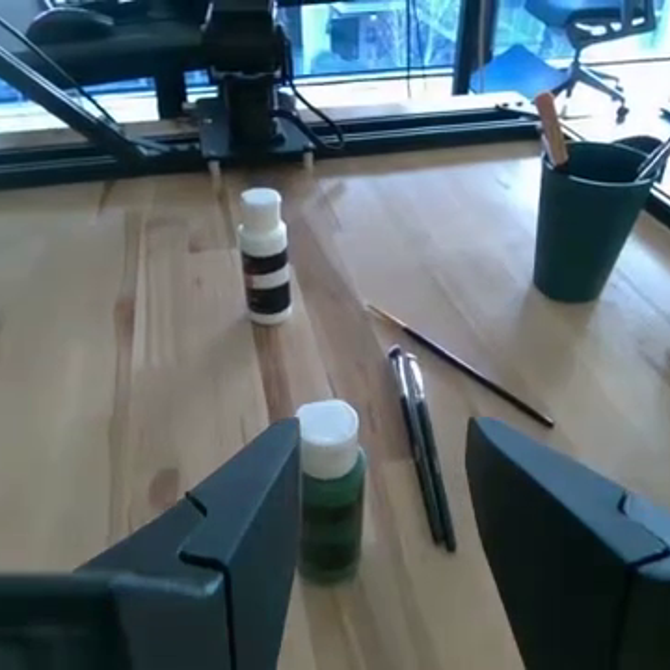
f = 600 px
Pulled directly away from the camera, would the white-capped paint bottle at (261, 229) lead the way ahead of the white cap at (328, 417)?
yes
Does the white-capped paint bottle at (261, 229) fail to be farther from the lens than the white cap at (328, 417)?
no
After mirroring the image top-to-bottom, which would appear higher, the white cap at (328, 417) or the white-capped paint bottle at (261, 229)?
the white cap
